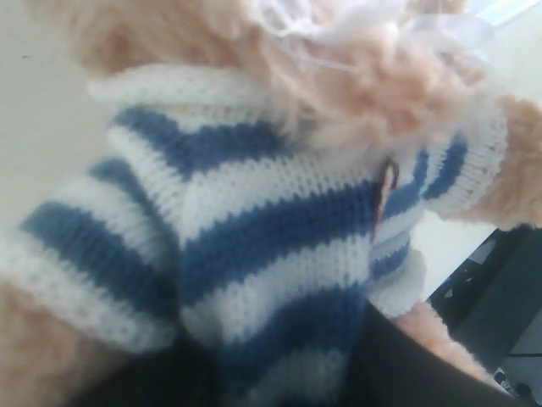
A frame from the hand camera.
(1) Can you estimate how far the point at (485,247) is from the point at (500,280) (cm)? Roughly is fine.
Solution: 4 centimetres
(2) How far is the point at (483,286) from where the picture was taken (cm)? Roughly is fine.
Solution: 46 centimetres
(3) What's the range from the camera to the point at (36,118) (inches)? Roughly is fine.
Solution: 8 inches
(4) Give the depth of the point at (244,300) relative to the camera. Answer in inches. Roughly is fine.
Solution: 3 inches
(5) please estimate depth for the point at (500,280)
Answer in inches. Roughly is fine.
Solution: 18 inches
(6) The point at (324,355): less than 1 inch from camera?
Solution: no
